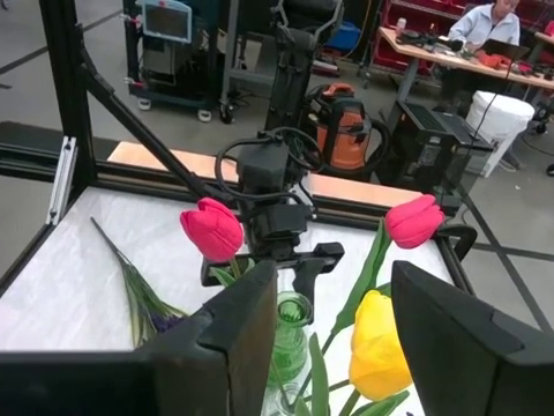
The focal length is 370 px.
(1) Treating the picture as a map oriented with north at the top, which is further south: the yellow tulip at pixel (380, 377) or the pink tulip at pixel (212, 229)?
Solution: The yellow tulip
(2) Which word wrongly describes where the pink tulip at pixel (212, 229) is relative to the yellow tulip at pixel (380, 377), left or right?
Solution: Right
